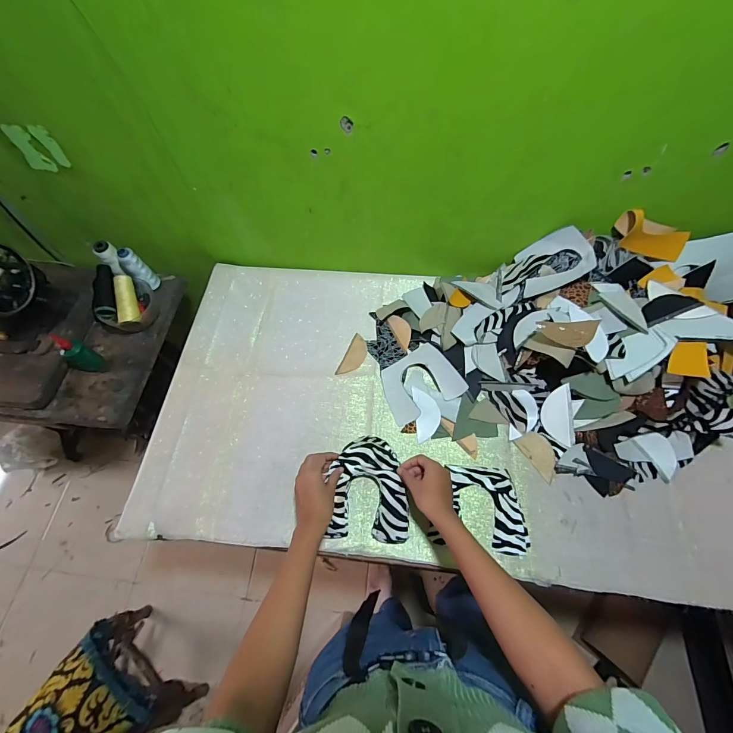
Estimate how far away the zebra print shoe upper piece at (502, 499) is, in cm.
62.3
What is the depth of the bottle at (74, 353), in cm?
74.4
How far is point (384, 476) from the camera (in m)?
0.604
